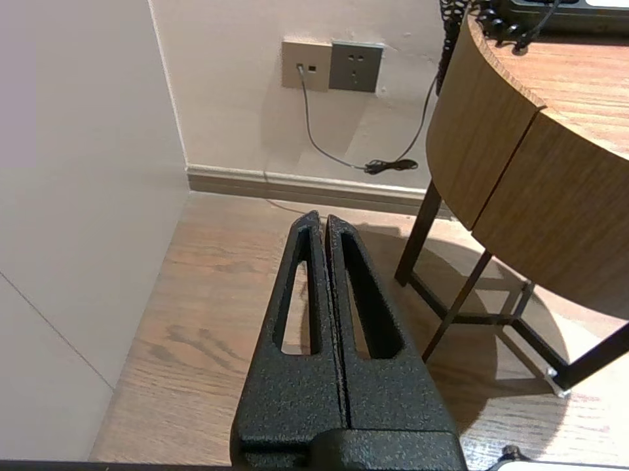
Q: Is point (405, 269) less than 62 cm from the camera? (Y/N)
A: N
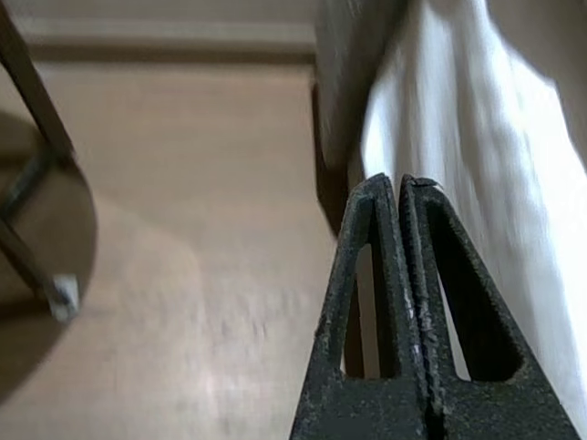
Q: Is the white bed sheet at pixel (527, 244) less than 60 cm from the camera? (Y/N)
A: Y
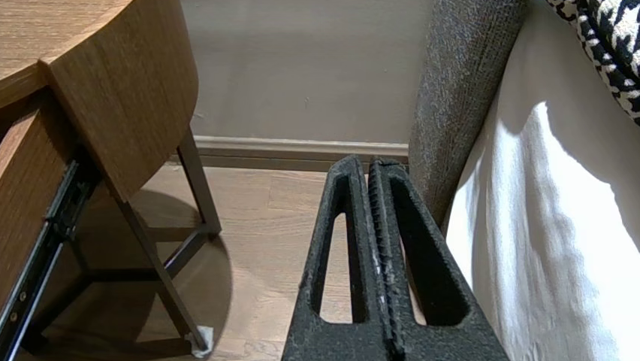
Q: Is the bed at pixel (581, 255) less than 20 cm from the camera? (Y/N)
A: N
